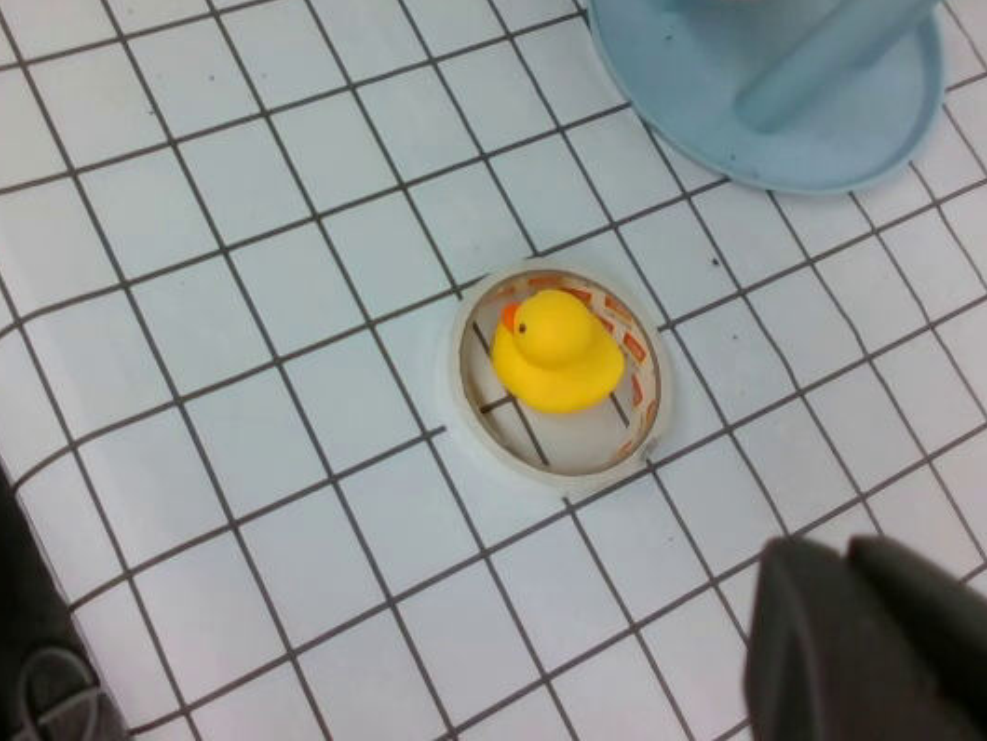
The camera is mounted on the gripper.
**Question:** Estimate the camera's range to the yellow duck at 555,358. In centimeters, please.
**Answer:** 41.1

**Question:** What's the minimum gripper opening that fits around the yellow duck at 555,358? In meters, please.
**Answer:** 0.044

